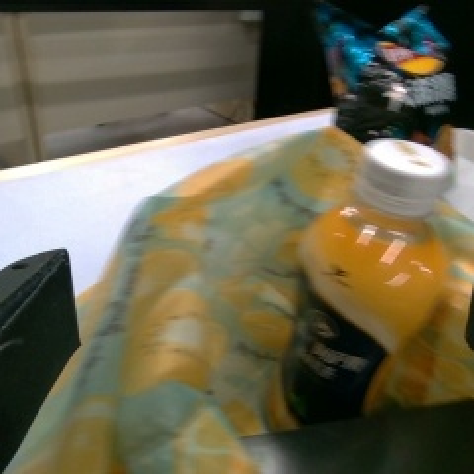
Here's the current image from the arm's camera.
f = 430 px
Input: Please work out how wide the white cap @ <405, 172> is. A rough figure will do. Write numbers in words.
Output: thirty-two millimetres
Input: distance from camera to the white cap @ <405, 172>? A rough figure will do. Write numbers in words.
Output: one hundred forty-five millimetres
